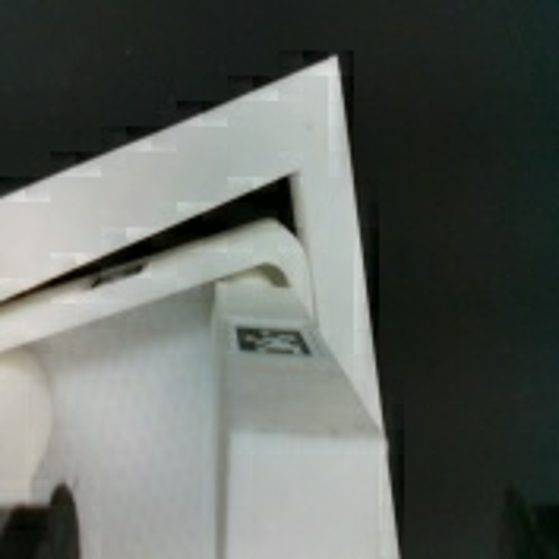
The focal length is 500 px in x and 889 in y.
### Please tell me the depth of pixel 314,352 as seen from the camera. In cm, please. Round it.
about 14 centimeters

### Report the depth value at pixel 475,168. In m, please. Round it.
about 0.23 meters

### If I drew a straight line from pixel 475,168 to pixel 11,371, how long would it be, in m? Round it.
about 0.20 meters

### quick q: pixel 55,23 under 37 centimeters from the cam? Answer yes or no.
yes

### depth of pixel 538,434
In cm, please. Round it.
about 25 centimeters

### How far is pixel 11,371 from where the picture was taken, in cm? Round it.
about 19 centimeters

